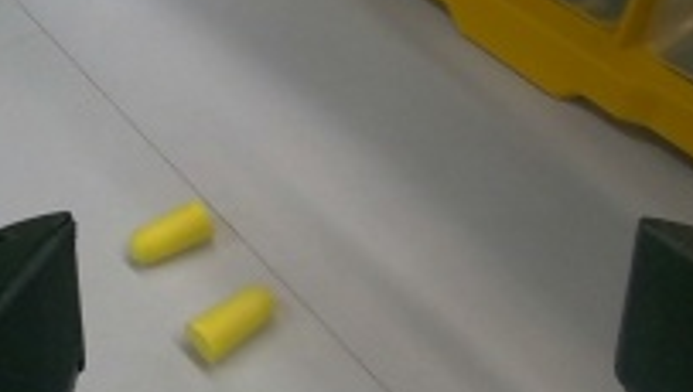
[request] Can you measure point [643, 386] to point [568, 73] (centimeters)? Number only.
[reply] 17.5
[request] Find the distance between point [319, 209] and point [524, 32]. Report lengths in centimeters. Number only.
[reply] 9.9
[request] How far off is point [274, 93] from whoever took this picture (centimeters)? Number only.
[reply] 26.7
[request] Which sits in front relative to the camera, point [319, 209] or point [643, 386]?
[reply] point [643, 386]
